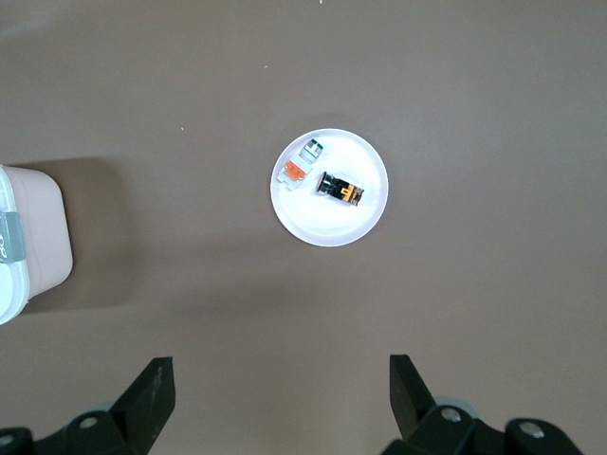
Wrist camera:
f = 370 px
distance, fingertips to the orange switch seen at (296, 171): 17 inches
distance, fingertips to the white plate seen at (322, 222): 18 inches
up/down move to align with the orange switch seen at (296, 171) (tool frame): 4 inches up
